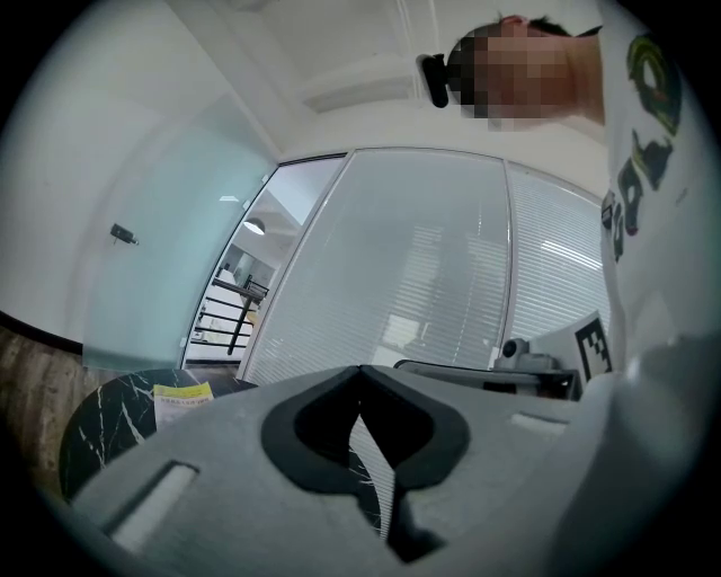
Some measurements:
How much farther the spot at (311, 247) is than the spot at (446, 248) from the camera: 22 centimetres.
How much farther the spot at (399, 138) is than the spot at (314, 327) from the camera: 27 centimetres.
How much farther the spot at (352, 178) is than the spot at (386, 329) from the camera: 36 centimetres.
The camera sees the spot at (362, 213) at a depth of 91 centimetres.
The estimated distance from the spot at (311, 247) to the spot at (352, 178) is 57 centimetres.
Between the spot at (386, 329) and the spot at (314, 327), the distance is 34 centimetres.
From the spot at (362, 213) to the spot at (446, 248) it is 49 centimetres.
